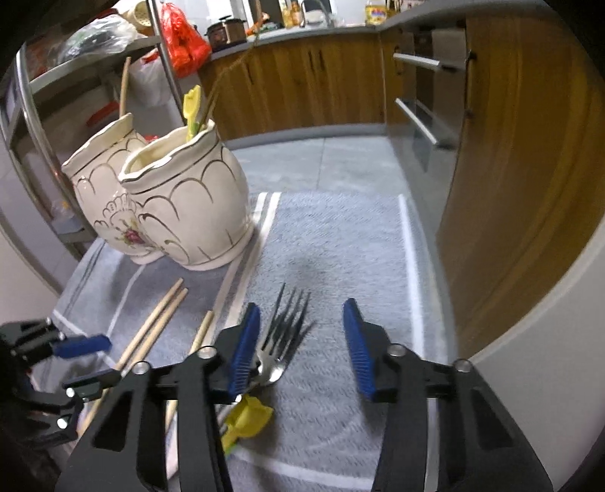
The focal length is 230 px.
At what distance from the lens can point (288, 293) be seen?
15.2cm

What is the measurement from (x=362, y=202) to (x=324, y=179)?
1.01 meters

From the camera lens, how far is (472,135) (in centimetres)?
34.2

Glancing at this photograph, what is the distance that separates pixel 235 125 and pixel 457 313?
5.593 feet

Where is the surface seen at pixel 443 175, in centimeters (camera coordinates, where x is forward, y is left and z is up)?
(53.8, -39.0, 21.0)

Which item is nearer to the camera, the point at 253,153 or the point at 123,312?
the point at 123,312

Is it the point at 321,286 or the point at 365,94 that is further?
the point at 365,94

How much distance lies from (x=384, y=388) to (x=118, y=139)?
0.23 m

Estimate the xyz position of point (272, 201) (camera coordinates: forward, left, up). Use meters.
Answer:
(0.217, 0.029, 0.047)

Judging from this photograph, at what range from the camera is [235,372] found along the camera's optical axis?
71mm

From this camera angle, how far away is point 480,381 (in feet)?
0.17

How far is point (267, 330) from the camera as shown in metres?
0.14

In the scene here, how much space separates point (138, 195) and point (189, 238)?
0.151 feet

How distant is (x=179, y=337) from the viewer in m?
0.14

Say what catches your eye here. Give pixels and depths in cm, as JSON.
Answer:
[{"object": "yellow utensil", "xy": [249, 416], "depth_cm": 9.7}, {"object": "cloth-covered table", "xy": [340, 235], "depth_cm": 17.8}, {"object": "steel forks", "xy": [284, 336], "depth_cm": 13.3}]

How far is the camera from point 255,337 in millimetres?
98

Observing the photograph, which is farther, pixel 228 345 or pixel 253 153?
pixel 253 153

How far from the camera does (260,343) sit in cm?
13.2
